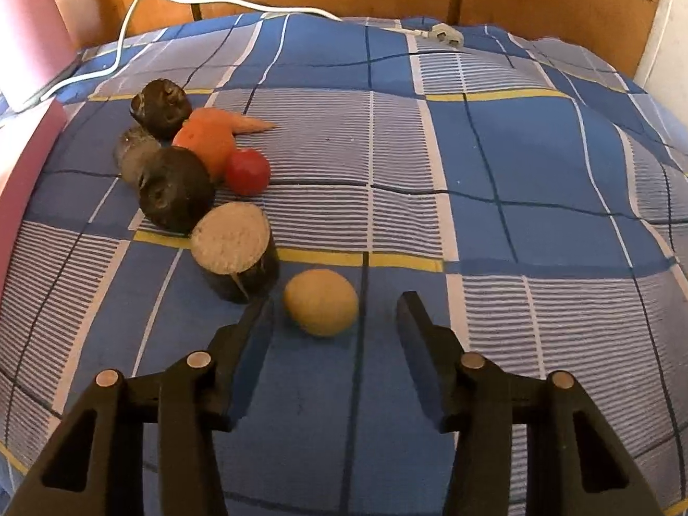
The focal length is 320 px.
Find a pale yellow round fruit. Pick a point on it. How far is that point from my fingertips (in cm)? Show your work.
Where the fingertips would meet: at (337, 301), depth ≈ 12.9 cm
Pale yellow round fruit: at (319, 299), depth ≈ 11.4 cm
Ahead = object depth - fingertip depth = 11.4 - 12.9 = -1.5 cm
Right of the fingertips ≈ -0.6 cm
Down from the fingertips ≈ -0.5 cm
Distance = sqrt(ahead^2 + right^2 + down^2) = sqrt((-1.5)^2 + (-0.6)^2 + (-0.5)^2) = 1.7 cm
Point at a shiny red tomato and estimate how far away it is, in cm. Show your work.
Pixel: (247, 167)
Edge pixels: (224, 172), (270, 172)
Size in pixels = 270 - 224 = 46 px
Physical size ≈ 2.5 cm
Distance from the camera = focal length * physical size / size in pixels = 320 * 2.5 / 46 = 17.4 cm
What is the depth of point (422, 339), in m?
0.08
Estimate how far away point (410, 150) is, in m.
0.20
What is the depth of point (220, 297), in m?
0.13
